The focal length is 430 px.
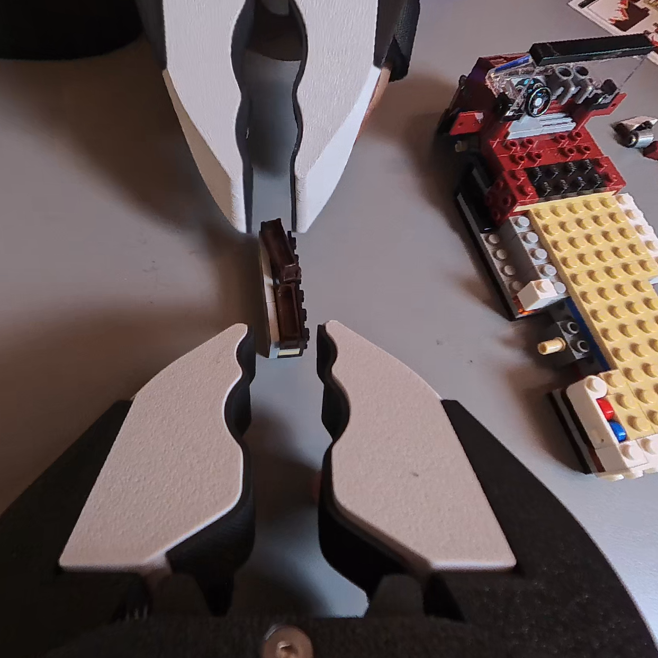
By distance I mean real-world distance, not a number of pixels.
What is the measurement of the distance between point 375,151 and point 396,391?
157 mm

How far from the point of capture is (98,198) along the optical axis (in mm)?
182

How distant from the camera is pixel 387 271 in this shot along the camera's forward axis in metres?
0.19

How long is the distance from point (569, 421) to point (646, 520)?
0.139 feet

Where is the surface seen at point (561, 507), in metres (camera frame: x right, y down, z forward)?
(0.038, 0.030, 0.074)

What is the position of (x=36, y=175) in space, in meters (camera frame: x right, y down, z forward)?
(-0.130, -0.068, 0.182)

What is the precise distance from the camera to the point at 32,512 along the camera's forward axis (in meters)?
0.06

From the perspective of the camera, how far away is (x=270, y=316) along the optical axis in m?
0.15

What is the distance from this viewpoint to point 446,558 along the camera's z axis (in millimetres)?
64

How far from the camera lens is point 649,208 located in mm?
230

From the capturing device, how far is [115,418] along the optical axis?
85 millimetres

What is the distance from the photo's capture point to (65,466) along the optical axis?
7.2cm

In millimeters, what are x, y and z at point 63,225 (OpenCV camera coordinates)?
(-113, -44, 173)

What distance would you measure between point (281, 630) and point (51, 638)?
0.03m

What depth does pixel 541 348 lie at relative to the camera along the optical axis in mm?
176
